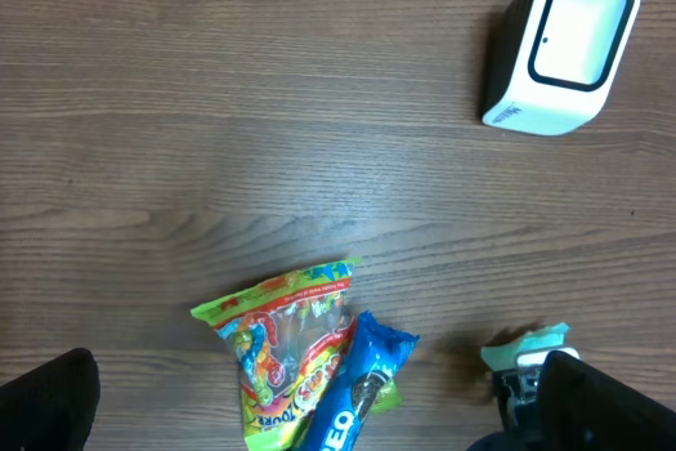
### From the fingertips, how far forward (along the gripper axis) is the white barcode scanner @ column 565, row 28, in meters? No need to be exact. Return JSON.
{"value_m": 0.30}

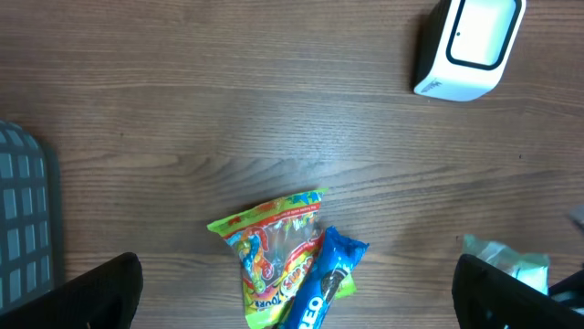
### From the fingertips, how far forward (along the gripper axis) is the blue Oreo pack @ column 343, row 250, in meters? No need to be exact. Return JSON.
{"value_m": 0.19}

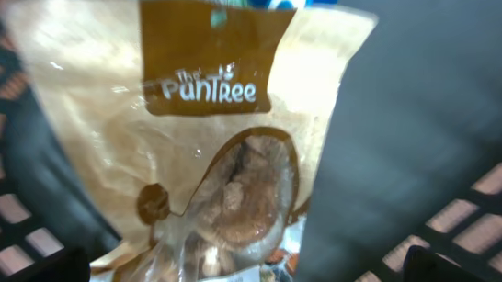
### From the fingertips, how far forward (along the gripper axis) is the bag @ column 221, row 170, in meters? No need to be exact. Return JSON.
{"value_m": 0.09}

